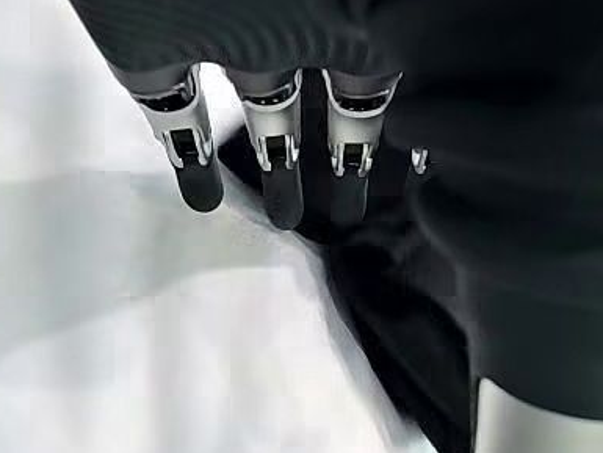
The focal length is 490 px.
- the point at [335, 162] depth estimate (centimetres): 17.7
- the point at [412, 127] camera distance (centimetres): 6.5
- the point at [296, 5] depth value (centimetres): 7.3
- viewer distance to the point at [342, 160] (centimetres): 17.5
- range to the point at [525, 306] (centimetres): 6.1
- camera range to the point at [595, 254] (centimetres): 5.4
